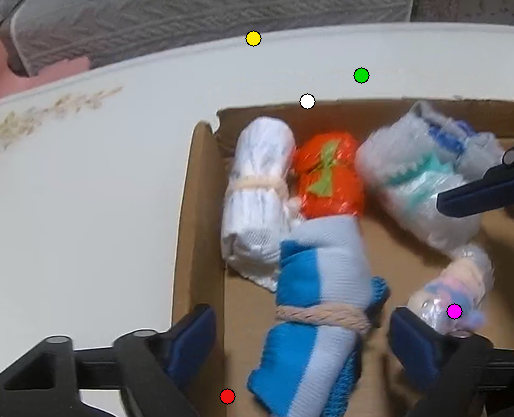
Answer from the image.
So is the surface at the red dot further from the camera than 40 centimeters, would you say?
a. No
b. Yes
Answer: a
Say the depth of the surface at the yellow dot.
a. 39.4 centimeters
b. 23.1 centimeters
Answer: a
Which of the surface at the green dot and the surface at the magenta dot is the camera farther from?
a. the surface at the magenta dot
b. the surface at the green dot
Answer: b
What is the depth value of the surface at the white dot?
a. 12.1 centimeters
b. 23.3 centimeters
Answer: b
